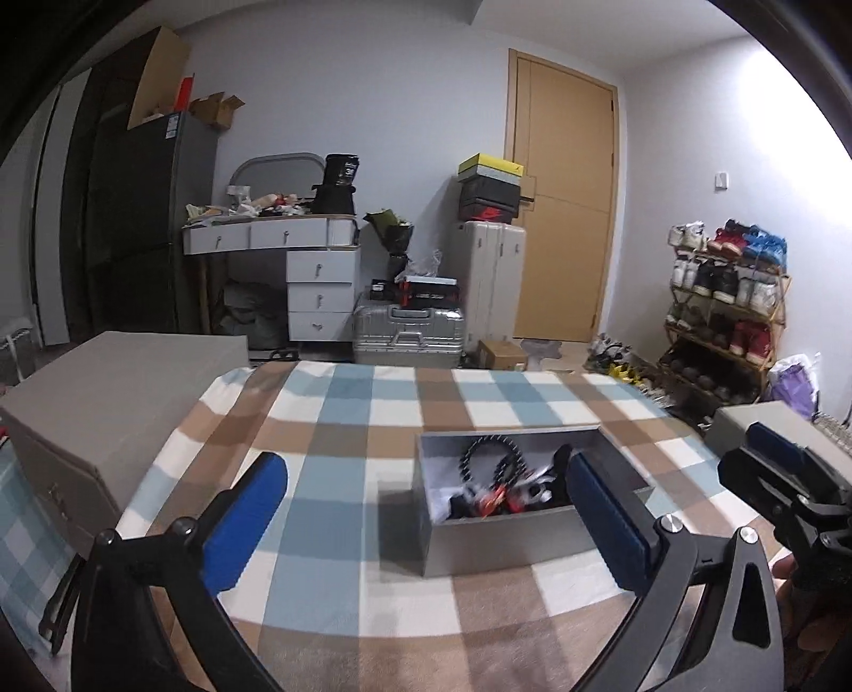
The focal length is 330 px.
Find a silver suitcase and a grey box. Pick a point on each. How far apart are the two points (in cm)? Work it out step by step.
Silver suitcase: pixel (392, 335), depth ≈ 137.5 cm
Grey box: pixel (457, 546), depth ≈ 18.3 cm
Offset across the image ≈ 28.8 cm
Depth offset = 137.5 - 18.3 = 119.2 cm
Distance = √(offset across the image² + depth offset²) = √(28.8² + 119.2²) = 122.6 cm
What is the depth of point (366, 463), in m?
0.31
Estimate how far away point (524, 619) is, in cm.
16.3
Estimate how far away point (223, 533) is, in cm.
6.2
